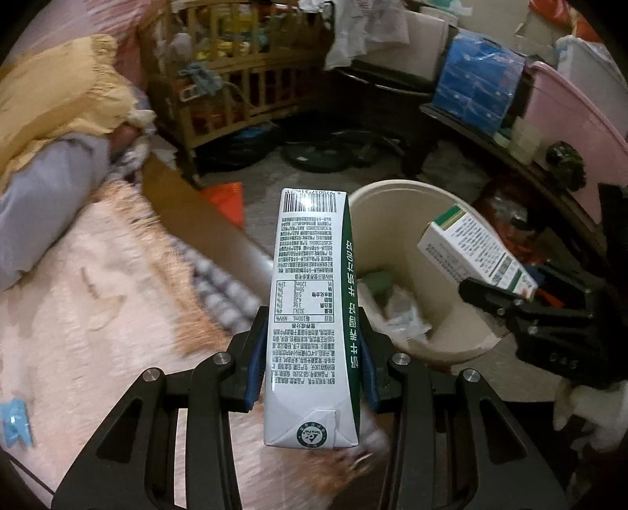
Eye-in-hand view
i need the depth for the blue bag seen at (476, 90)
Approximately 53.5 centimeters
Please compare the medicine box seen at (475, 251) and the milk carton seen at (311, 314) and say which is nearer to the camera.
The milk carton
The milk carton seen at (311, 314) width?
Approximately 3.5 centimeters
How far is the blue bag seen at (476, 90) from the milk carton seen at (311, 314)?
Approximately 93.3 centimeters
